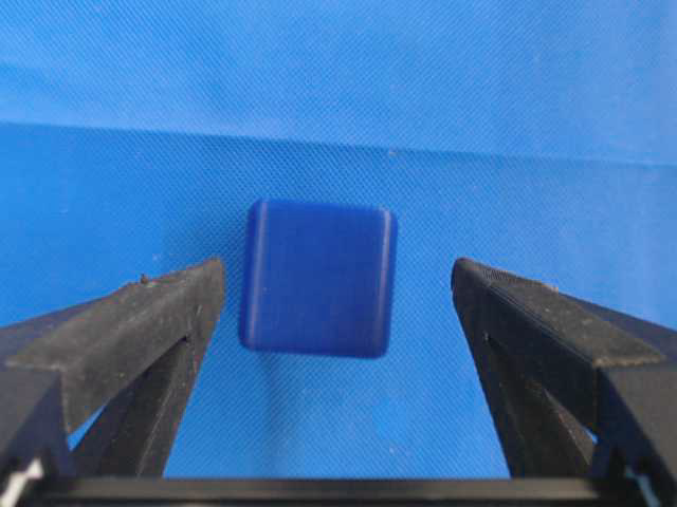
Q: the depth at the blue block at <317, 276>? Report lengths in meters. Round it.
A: roughly 0.18 m
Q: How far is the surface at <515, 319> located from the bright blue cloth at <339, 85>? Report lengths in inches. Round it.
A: roughly 5 in
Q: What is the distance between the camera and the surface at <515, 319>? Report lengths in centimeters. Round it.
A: roughly 12 cm
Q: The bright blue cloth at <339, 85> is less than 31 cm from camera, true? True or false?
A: true
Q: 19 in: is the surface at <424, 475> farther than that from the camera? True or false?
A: false
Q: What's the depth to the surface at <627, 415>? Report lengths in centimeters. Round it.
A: roughly 9 cm
